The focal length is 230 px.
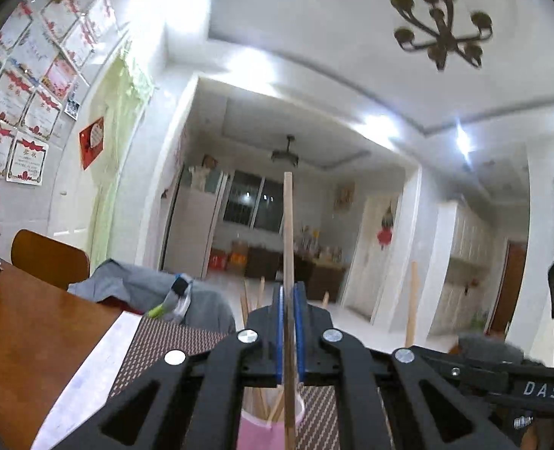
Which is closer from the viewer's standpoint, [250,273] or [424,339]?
[424,339]

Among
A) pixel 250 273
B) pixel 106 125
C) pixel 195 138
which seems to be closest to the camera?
pixel 106 125

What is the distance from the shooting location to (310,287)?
11.826 feet

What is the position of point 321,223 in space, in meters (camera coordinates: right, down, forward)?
(0.955, -0.026, 4.956)

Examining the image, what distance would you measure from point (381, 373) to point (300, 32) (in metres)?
2.165

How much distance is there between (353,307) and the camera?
3.567 meters

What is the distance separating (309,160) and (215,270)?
2822 millimetres

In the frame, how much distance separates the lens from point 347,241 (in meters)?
4.011

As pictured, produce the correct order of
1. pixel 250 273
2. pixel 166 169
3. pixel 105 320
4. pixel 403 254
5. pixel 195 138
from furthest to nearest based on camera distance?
pixel 250 273
pixel 195 138
pixel 403 254
pixel 166 169
pixel 105 320

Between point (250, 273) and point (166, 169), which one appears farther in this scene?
point (250, 273)

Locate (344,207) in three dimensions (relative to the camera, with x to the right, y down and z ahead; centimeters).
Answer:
(131.3, -35.0, 437.4)

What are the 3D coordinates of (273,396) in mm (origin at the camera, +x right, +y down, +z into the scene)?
(-6, 203, 221)

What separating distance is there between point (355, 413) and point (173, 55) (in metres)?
2.804

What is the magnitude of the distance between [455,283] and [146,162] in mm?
4323

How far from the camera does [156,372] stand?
56 millimetres

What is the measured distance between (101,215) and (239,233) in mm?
3052

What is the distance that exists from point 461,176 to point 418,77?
6.983ft

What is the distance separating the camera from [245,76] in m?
2.128

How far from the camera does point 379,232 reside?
3504 millimetres

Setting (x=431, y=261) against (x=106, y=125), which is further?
(x=431, y=261)

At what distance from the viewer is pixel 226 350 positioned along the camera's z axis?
71 millimetres

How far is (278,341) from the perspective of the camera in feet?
0.256

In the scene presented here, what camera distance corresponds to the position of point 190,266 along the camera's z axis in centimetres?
343.0
